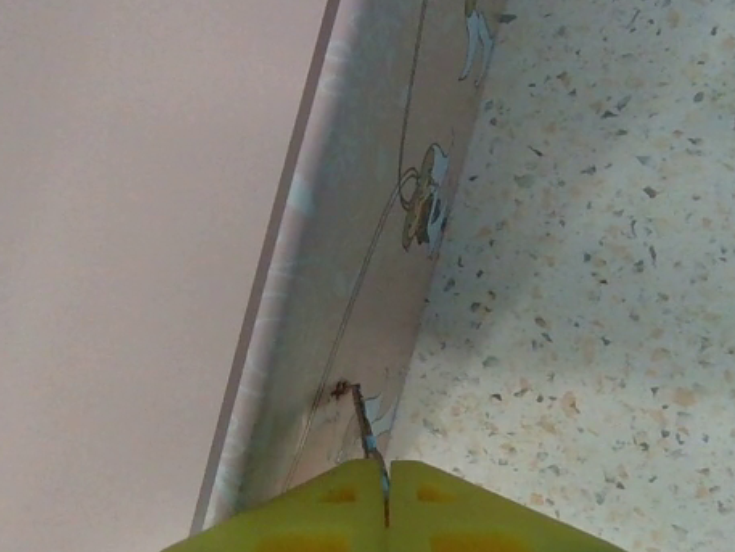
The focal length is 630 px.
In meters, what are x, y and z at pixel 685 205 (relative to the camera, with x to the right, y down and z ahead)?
(0.070, -0.016, 0.136)

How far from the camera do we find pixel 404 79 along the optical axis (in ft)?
0.301

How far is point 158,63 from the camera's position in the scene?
0.077 metres

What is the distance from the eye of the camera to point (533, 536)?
0.069 m

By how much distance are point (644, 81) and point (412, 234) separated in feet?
0.215

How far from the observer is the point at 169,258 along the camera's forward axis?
0.248 feet

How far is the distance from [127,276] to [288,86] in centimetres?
3.0

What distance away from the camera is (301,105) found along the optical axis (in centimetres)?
7.1

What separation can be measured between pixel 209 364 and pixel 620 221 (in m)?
0.103

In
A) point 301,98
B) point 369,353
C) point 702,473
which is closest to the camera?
point 301,98

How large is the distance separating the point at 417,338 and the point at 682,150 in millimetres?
74

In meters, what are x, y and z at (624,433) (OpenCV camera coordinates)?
(0.057, 0.035, 0.140)

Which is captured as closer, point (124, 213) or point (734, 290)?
point (124, 213)

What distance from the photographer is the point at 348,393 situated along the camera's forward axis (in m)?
0.108

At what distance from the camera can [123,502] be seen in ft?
0.254

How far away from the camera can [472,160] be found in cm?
15.1

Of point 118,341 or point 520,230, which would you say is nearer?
point 118,341

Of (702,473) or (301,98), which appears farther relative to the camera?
(702,473)

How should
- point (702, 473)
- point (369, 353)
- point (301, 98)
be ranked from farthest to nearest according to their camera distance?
point (702, 473) → point (369, 353) → point (301, 98)

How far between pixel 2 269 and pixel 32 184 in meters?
0.012

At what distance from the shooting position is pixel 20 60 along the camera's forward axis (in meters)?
0.084

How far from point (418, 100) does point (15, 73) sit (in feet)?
0.193

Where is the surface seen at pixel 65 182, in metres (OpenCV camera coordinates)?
(-0.039, -0.012, 0.081)
